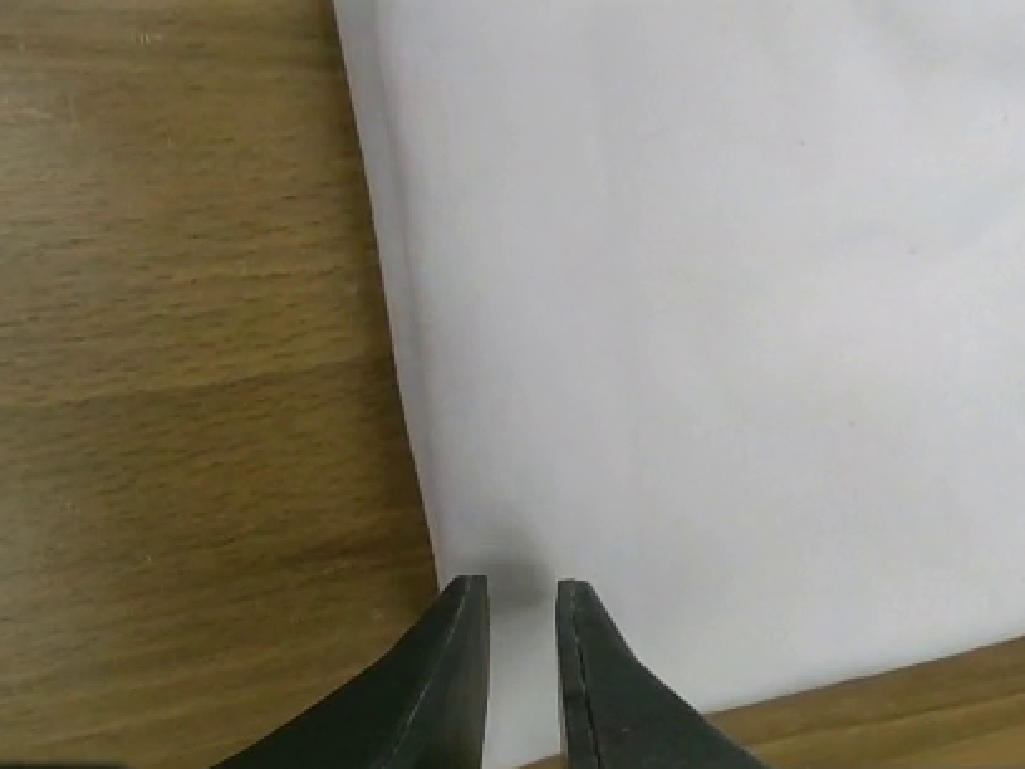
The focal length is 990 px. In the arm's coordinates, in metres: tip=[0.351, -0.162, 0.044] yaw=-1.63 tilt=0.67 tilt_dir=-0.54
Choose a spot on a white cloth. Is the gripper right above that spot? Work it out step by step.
White cloth: pixel (870, 232)
Where the gripper would land: (496, 571)
Gap right in the image ≈ 0.064 m
Gap up in the image ≈ 0.052 m
Image right, in the arm's axes = (cos(yaw), sin(yaw)) = (cos(-1.63), sin(-1.63)) = (-0.059, -0.998)
Image up, in the arm's axes = (-sin(yaw), cos(yaw)) = (0.998, -0.059)
Move = gap right × image right + gap up × image up = 0.064 × (-0.059, -0.998) + 0.052 × (0.998, -0.059) = (0.048, -0.067) m
Goal = tip + move = (0.351, -0.162) + (0.048, -0.067) = (0.399, -0.229) m
Distance to move = √(0.048² + (-0.067)²) = 0.082 m
Lined up (within 0.02 m)? 0.082 ≥ 0.02, so no
